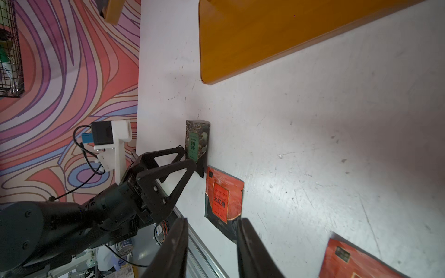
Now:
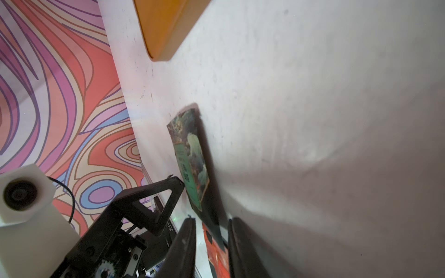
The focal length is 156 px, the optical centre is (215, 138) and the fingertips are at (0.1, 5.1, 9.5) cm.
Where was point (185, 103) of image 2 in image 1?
[212, 114]
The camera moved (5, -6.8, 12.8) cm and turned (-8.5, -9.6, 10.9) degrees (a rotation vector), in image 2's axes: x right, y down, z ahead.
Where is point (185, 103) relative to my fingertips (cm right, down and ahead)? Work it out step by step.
Same point in image 1: (212, 114)
Lens distortion: small
With the camera's turn undone = (212, 114) rotated by (8.5, 9.6, -10.9) degrees = (232, 88)
Disparity in x = 232 - 185 = 47 px
Pixels from centre = 232 - 215 = 17 px
Depth = (focal length * move right - pixels from centre * move ahead) / disparity = (156 * 5 - 17 * 12.8) / 47 = (780 - 217.6) / 47 = 562.4 / 47 = 12.0 cm
Right of the camera = (x - centre x) * depth / focal length = (185 - 215) * 12.0 / 156 = -2.3 cm
Down from the camera = (y - centre y) * depth / focal length = (103 - 138) * 12.0 / 156 = -2.7 cm
Offset = (right, down, depth) - fingertips = (-2.3, -2.7, 12.0) - (0.1, 5.1, 9.5) = (-2.4, -7.8, 2.5) cm
Between the fingers? no
